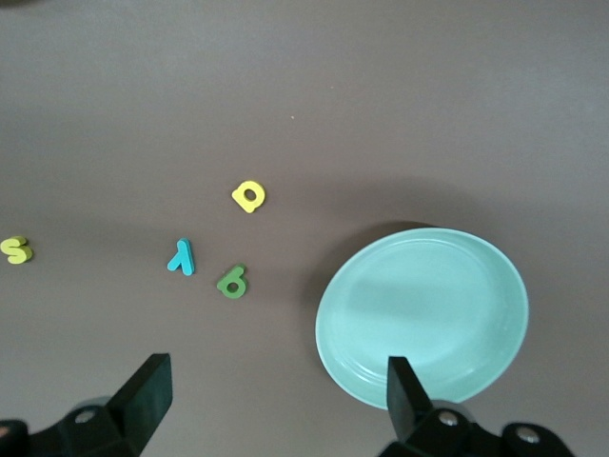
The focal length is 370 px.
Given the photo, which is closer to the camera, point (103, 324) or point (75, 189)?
point (75, 189)

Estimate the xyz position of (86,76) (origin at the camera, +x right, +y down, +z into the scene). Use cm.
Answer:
(-17.9, -12.4, 29.6)

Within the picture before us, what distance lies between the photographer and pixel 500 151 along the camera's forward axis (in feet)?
1.040

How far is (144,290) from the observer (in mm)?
358

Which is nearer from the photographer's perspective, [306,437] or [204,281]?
[204,281]

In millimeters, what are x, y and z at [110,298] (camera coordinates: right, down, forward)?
(-193, 68, 361)

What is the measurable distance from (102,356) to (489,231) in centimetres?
40.7

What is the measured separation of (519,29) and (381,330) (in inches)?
11.28

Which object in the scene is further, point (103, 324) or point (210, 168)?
point (103, 324)

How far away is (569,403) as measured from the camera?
0.403 metres

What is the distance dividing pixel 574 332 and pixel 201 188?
0.398 metres

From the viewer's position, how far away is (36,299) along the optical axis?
36.0cm

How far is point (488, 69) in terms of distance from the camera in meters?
0.296

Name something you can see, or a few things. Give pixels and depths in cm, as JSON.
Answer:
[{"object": "green plate", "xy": [422, 313], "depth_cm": 36.3}]

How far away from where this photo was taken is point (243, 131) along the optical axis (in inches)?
12.24

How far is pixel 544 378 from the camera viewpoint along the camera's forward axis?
0.392 m

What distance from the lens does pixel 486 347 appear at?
0.365 m

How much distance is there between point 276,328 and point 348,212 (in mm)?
140
